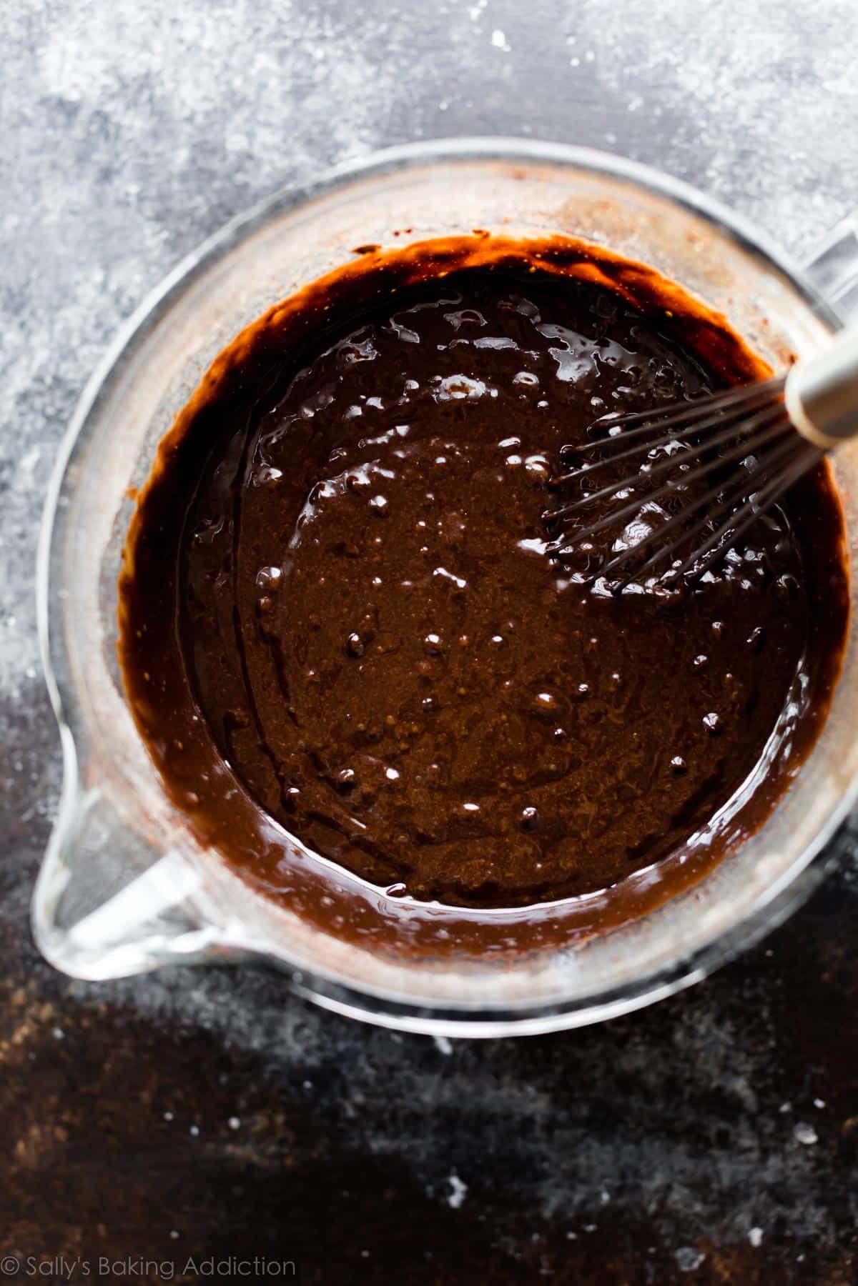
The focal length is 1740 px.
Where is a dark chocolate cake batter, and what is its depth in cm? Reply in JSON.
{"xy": [454, 588], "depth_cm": 41.1}
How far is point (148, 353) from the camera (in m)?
0.389
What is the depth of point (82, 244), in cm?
43.8
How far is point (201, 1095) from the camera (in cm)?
44.0
